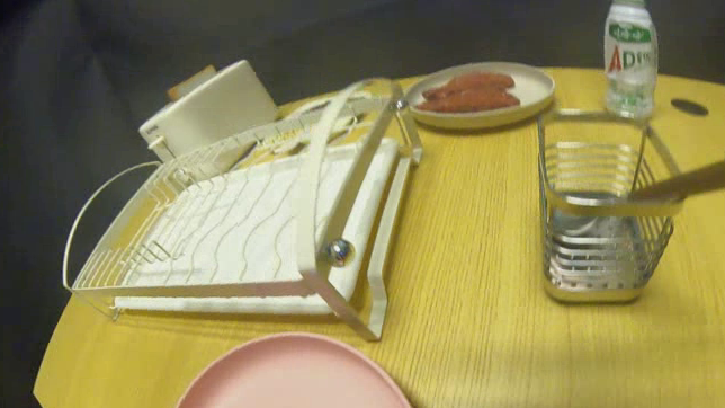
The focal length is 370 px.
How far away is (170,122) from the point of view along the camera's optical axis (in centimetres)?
49.9

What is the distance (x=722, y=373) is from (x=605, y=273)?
0.348ft

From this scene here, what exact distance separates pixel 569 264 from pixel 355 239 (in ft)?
0.551

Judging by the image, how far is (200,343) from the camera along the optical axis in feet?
0.941

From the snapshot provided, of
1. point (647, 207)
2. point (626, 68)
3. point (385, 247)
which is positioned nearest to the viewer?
point (647, 207)

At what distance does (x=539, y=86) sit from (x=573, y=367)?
43.2 cm

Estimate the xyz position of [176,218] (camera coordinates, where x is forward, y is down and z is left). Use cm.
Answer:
(50.6, 0.5, 28.0)

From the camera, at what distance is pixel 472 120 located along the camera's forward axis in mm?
399

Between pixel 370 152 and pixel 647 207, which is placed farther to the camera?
pixel 370 152

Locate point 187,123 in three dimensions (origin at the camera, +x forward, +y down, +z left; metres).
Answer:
(0.513, -0.156, 0.271)

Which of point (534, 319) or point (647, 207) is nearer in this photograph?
point (647, 207)

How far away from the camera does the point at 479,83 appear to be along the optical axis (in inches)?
19.10

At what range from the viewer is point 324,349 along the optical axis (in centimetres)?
20.5

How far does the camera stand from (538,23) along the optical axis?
52.3 cm

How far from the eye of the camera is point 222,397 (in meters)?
0.213

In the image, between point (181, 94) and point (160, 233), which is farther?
point (181, 94)

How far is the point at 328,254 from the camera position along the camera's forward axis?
19.6cm

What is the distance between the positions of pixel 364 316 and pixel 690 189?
21.6 centimetres

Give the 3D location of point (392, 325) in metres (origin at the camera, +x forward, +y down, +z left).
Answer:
(0.232, 0.091, -0.018)

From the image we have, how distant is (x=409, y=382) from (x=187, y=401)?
0.160 metres

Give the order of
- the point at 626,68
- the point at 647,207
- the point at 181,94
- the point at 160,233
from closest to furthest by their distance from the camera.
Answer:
the point at 647,207 → the point at 626,68 → the point at 160,233 → the point at 181,94

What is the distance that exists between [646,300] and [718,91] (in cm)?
54.8

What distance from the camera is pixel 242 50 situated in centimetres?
74.4
